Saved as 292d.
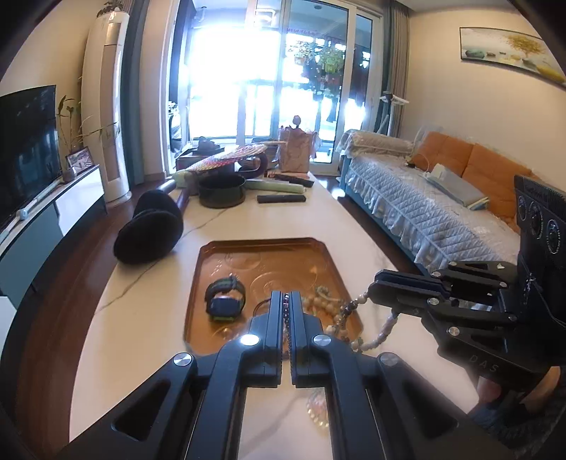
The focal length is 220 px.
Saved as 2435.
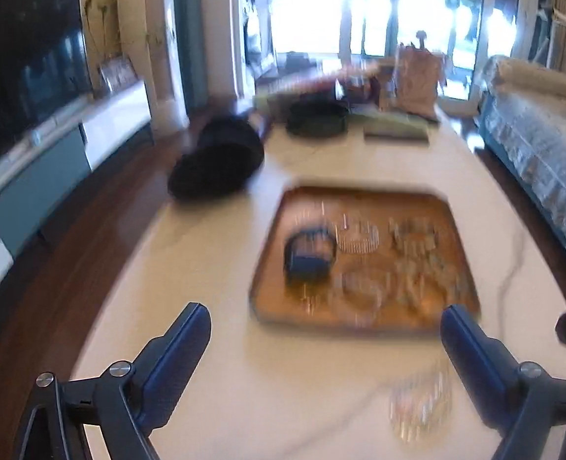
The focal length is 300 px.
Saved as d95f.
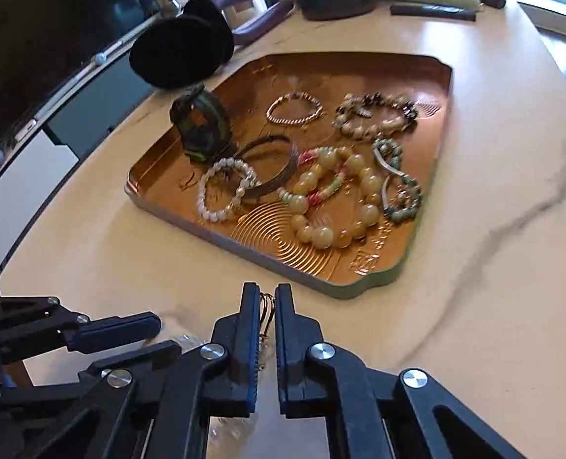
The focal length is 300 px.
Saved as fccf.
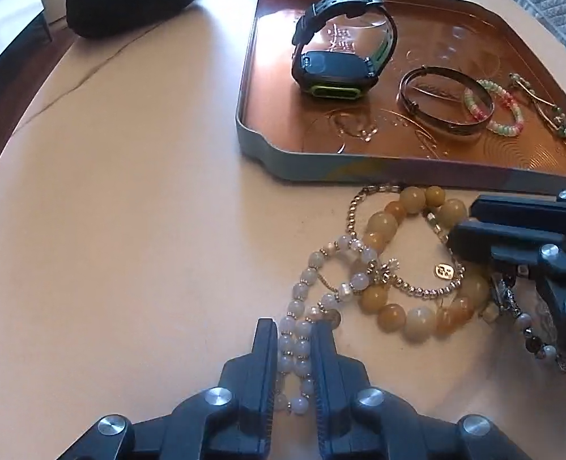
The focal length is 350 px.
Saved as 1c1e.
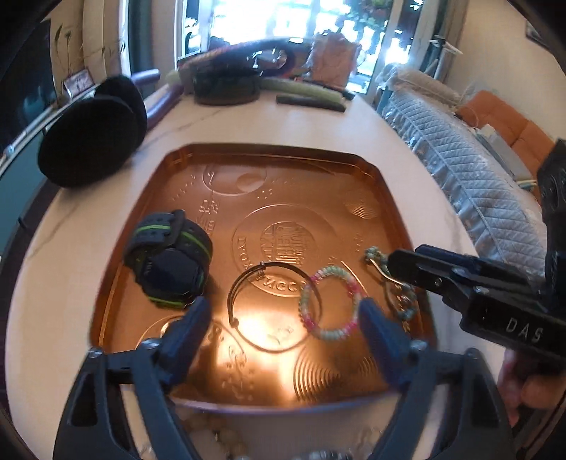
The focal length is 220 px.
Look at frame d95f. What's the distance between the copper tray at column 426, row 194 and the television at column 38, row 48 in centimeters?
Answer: 146
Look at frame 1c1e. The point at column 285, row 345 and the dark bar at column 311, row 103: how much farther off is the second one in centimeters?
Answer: 26
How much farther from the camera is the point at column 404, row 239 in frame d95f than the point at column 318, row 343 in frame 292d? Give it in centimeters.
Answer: 9
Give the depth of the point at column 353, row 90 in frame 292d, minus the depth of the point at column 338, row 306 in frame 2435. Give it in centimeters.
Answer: 170
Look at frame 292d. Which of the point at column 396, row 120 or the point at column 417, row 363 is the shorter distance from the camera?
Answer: point at column 417, row 363
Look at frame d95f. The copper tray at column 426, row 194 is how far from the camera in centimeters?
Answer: 17
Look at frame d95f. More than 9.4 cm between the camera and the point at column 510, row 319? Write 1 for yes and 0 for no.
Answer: 1
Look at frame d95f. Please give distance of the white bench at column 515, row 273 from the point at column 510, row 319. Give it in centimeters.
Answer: 3
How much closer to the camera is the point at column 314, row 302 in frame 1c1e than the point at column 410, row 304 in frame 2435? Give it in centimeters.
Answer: 15
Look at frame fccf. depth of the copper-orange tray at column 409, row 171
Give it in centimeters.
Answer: 16
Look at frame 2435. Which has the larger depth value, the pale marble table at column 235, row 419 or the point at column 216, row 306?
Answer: point at column 216, row 306
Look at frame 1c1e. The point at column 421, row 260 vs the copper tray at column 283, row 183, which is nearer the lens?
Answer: point at column 421, row 260
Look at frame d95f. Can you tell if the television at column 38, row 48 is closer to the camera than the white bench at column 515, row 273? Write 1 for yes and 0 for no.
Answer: 0
